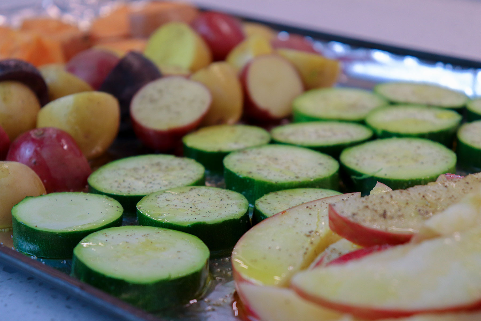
how far away is the apple slice at (284, 243) from the camera in this shot 9.7 inches
how far away is the sliced zucchini round at (144, 264) from the camera in this shot 9.5 inches
how far away is the spot at pixel (289, 171) from the camera in this shot 12.6 inches
how far away is the spot at pixel (348, 209) from the camera in this shot 9.3 inches
how far away is the spot at pixel (183, 261) from the camera in this shot 9.6 inches
how far away is the spot at pixel (171, 241) from the camera in this shot 10.0 inches
need distance the sliced zucchini round at (144, 264) to the apple slice at (284, 243) 1.9 inches
